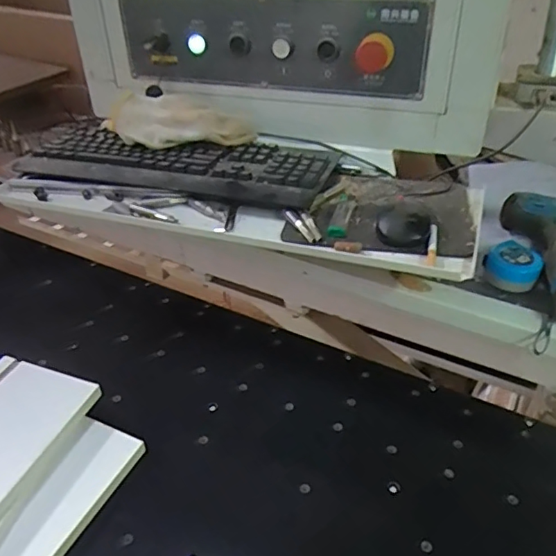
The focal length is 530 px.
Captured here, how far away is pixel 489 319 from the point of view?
65.2 centimetres

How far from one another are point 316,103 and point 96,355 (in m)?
0.49

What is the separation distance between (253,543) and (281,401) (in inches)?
7.48

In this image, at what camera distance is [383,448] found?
66.1cm

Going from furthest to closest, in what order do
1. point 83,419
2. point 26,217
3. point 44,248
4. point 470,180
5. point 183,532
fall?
point 26,217 → point 44,248 → point 470,180 → point 83,419 → point 183,532

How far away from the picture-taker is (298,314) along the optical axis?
3.994 feet

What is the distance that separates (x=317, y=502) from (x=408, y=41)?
562 mm

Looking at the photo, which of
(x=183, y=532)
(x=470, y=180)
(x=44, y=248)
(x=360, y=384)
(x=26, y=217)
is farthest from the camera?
(x=26, y=217)

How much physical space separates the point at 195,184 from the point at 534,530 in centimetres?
56.1

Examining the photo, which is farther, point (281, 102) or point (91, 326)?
point (91, 326)

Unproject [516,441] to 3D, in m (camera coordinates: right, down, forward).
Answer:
(0.295, 0.202, 0.659)

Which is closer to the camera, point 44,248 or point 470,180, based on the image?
point 470,180

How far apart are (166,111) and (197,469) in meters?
0.49

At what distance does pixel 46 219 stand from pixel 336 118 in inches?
67.35

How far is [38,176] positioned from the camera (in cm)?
81.3

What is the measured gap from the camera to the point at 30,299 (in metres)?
0.96

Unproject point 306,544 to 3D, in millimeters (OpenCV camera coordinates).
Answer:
(31, 285, 570)

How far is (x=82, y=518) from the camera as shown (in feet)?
1.89

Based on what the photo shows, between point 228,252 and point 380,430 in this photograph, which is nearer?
point 380,430

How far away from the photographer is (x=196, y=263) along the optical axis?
128.0 cm

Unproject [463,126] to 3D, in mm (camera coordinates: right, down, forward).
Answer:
(245, -200, 704)

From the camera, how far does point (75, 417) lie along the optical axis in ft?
2.15

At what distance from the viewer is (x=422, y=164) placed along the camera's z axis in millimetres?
870
